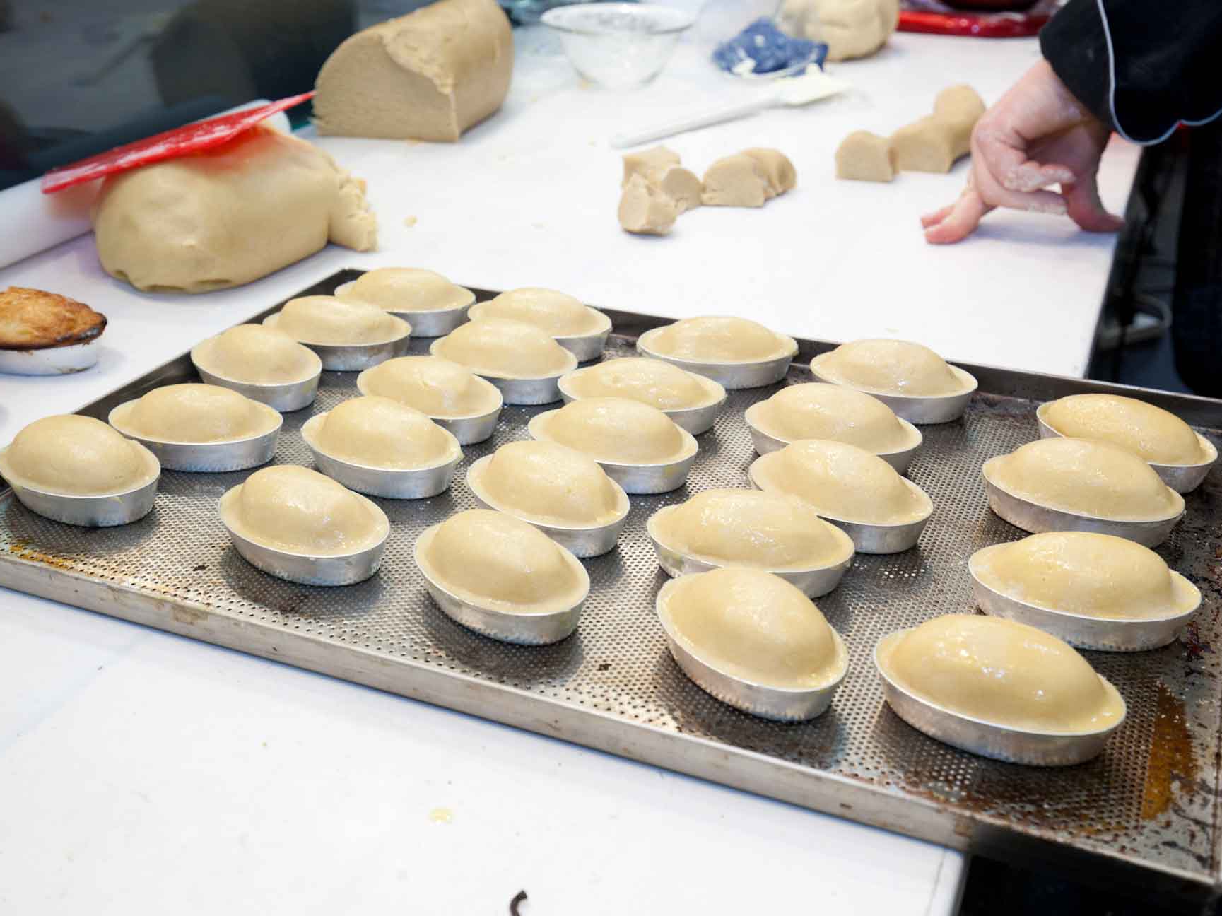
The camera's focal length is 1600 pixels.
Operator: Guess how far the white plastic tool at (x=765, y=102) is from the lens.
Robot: 161.8 cm
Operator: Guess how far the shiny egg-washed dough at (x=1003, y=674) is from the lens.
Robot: 70.7 cm
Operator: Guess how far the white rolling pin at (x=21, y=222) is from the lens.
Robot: 113.7 cm
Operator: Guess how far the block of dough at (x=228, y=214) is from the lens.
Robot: 110.0 cm
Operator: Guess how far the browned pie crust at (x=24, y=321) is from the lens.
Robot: 98.8 cm
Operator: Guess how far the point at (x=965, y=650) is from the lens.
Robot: 71.3 cm
